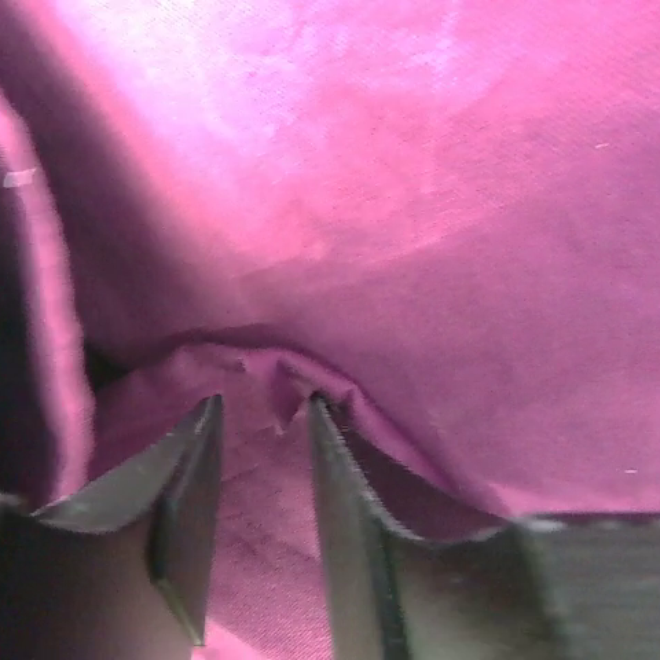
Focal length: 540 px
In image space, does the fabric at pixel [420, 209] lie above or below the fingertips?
above
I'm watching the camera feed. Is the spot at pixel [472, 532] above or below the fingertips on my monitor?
below
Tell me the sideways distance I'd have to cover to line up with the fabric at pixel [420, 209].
right 2.8 centimetres
